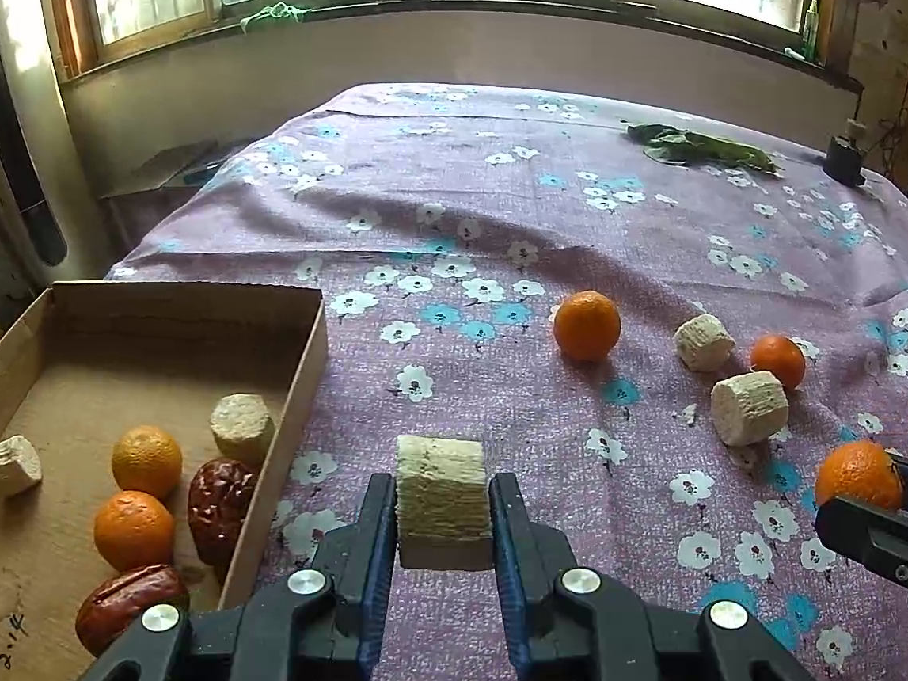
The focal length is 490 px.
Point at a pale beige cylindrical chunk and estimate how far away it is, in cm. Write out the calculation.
Position in the image: (441, 498)
Edges: (439, 437), (447, 570)
Span in pixels = sqrt((447 - 439)**2 + (570 - 437)**2) = 133 px
Actual span ~ 3.1 cm
Depth = focal length * actual span / span in pixels = 490 * 3.1 / 133 = 11.4 cm
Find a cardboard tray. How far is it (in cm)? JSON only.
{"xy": [287, 412], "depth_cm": 18.9}
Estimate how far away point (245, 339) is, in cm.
25.5
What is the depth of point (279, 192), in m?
0.406
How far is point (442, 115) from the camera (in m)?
0.553
